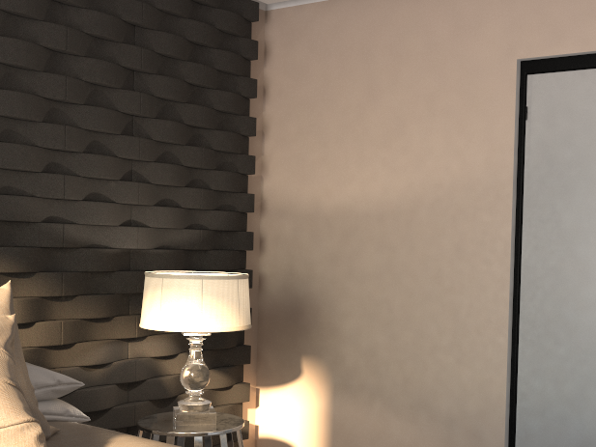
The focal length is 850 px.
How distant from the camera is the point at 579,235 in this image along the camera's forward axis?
3629 mm

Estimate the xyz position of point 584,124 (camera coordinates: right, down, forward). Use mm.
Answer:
(1245, -432, 3636)

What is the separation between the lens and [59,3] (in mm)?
3578

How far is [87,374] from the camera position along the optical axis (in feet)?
12.0

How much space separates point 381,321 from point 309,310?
45cm

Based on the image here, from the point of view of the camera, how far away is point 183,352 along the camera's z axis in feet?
13.5

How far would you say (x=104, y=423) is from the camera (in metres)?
3.74

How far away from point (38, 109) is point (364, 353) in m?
1.91

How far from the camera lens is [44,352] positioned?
3.50 meters

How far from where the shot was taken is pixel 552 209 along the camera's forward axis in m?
3.71

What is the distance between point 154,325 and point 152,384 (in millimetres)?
612

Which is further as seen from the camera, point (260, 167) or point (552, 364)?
point (260, 167)

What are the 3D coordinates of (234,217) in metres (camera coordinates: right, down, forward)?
(-0.32, -0.03, 4.37)

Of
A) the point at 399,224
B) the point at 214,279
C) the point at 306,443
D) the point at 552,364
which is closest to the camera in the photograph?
the point at 214,279

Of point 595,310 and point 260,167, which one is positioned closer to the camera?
point 595,310

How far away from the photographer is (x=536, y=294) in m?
3.74

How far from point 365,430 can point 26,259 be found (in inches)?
72.7

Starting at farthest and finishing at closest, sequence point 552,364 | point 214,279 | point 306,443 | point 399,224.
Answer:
point 306,443 → point 399,224 → point 552,364 → point 214,279

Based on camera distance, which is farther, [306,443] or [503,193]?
[306,443]

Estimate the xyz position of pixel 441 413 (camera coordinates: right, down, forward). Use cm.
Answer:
(68, 90, 395)

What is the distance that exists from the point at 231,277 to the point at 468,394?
1.27 meters

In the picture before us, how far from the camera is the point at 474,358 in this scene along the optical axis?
3.85 metres

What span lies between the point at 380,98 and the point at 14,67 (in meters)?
1.71
